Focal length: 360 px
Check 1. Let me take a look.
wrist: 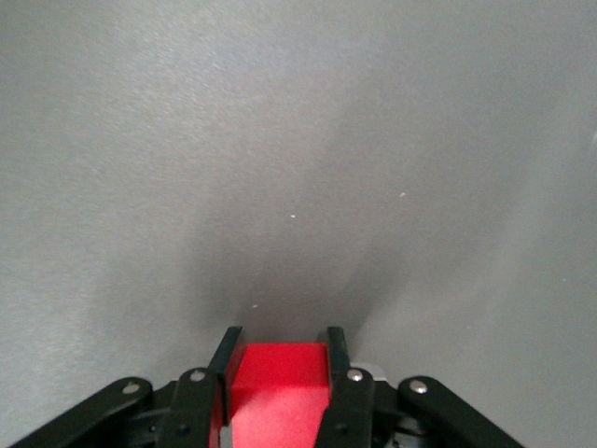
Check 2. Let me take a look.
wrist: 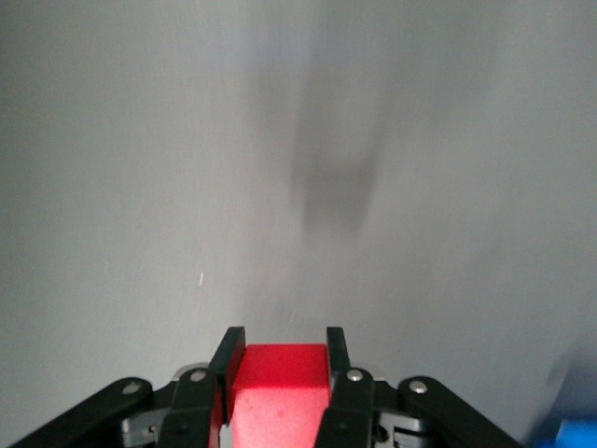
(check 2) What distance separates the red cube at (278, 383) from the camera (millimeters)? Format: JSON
{"value_mm": 126}
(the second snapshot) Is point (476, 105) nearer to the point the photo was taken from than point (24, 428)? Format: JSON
{"value": true}
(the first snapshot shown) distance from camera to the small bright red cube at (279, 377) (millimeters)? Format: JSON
{"value_mm": 127}
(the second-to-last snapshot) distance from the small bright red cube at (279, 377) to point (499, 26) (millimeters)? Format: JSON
{"value_mm": 187}
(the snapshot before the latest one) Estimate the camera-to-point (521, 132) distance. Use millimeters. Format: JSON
{"value_mm": 179}
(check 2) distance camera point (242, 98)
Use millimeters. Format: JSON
{"value_mm": 207}
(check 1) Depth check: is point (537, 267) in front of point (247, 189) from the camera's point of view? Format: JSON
{"value": false}
